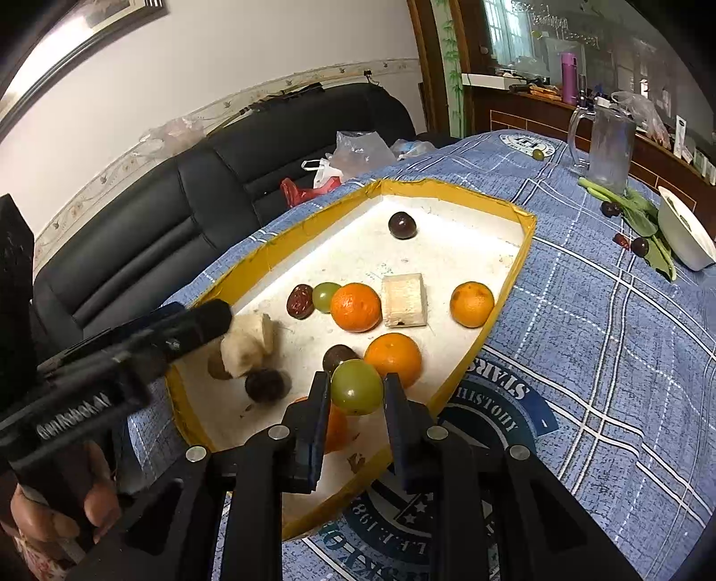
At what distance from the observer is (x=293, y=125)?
847mm

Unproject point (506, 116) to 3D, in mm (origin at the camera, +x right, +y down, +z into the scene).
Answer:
(644, -808, 813)

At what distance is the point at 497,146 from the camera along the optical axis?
0.402m

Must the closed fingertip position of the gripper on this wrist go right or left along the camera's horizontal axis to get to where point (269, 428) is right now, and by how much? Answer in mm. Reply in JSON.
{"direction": "left", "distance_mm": 28}

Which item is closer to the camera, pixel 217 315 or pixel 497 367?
pixel 217 315

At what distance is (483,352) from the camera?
0.172 m

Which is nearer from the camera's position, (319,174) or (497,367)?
(497,367)

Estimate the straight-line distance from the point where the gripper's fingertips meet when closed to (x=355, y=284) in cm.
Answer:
8.3

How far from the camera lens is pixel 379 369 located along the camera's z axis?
15.4cm

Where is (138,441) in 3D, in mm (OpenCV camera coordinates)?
(-185, 115, 161)

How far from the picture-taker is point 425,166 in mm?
356

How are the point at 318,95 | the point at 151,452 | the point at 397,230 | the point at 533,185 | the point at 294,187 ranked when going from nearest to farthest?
the point at 151,452 → the point at 397,230 → the point at 533,185 → the point at 294,187 → the point at 318,95

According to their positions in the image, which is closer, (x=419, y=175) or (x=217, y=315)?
(x=217, y=315)

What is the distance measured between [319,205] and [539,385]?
301mm

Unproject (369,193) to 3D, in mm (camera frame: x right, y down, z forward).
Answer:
(19, -132, 295)

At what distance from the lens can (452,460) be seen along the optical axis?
6.4 cm

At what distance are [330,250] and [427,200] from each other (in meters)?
0.117

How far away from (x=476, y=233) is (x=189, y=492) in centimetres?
28.2

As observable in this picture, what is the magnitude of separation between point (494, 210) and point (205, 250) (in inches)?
33.65

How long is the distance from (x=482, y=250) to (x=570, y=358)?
0.425 feet

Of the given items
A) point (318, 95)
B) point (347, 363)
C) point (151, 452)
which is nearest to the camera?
point (347, 363)

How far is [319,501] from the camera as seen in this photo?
0.126 m

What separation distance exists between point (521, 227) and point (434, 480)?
228 mm

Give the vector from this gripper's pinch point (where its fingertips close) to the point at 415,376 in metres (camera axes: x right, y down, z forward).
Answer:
(0.035, 0.004, 0.027)

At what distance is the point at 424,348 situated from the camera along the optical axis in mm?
183

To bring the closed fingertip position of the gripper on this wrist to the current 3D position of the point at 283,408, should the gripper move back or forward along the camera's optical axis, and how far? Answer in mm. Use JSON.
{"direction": "forward", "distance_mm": 41}

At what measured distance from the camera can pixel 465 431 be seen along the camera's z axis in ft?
0.463
